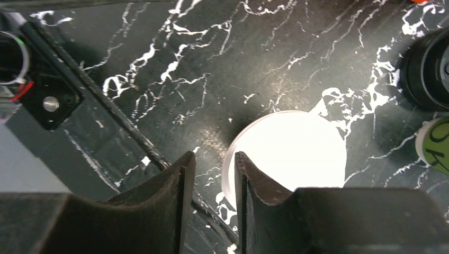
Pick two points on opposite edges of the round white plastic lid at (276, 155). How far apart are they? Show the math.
True size: about 9.4 cm
Edge pixels: (222, 166), (344, 142)
Apparent size = sqrt((344 - 222)^2 + (166 - 142)^2) = 124 px
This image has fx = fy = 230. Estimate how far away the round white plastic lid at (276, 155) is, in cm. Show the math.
Distance from the camera = focal length * true size / apparent size = 230 * 9.4 / 124 = 17.4 cm
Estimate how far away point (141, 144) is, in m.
0.302
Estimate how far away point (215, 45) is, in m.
0.277
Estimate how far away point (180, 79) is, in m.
0.286
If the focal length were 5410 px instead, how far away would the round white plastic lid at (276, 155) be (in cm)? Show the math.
Distance from the camera = focal length * true size / apparent size = 5410 * 9.4 / 124 = 410.1 cm
